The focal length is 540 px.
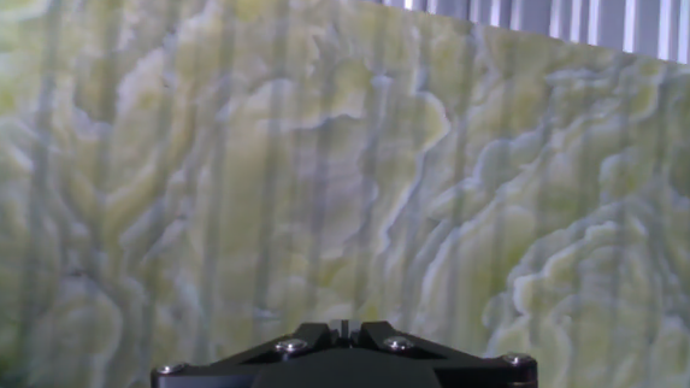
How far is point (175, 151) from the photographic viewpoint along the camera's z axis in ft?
1.339

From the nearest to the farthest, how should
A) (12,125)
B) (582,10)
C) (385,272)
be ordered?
(12,125) → (385,272) → (582,10)

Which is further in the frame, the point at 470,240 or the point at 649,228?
the point at 649,228

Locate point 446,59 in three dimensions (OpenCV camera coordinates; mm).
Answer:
(85, -113, 455)

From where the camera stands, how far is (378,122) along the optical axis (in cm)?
44.3

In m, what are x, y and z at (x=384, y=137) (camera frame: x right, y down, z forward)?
(0.033, -0.046, 0.444)

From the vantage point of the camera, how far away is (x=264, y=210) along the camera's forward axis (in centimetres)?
42.3

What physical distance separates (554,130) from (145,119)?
1.120 ft

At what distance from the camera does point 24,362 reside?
1.276 ft

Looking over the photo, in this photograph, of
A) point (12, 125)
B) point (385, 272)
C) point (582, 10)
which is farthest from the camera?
point (582, 10)

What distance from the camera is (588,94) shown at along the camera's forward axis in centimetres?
48.6

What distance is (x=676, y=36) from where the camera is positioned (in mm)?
511

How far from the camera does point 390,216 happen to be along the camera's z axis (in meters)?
0.446

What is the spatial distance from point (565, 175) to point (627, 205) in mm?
70

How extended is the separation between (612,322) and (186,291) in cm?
37.2

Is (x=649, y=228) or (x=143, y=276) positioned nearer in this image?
(x=143, y=276)

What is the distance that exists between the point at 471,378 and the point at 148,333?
0.332 meters

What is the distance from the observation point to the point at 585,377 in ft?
1.597

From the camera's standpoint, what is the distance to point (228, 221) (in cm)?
41.8

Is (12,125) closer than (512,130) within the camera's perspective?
Yes

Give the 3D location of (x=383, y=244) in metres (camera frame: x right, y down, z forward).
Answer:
(0.032, 0.041, 0.444)

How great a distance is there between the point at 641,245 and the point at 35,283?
1.646ft

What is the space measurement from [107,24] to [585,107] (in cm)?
40.1
